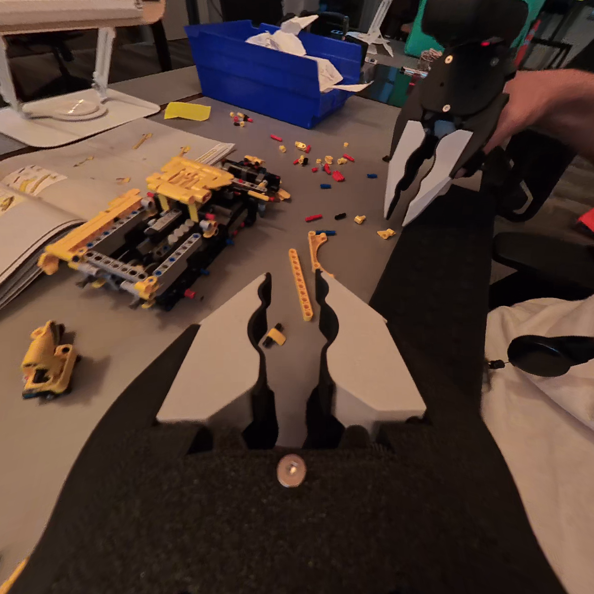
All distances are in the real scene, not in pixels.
Can you estimate how far the spot at (151, 414) is from the spot at (106, 230)?
211 millimeters or so.

Can you estimate how far the spot at (40, 505) is from the spot at (555, 563)?
289 millimeters or so.

Can you estimate how far the spot at (172, 189) is from the spot at (559, 26)?
6807 millimeters or so.

Which is nearer to us in this shot, the spot at (106, 230) or the spot at (555, 563)?
The spot at (555, 563), by the look of it.

distance camera the spot at (559, 26)
Somewhere near 3815 millimeters.

Which one is less deep in the scene, the spot at (151, 414) or the spot at (40, 505)?
The spot at (151, 414), I think.

Is the spot at (172, 189) less than 500 millimeters out from the lens? Answer yes or no.
Yes

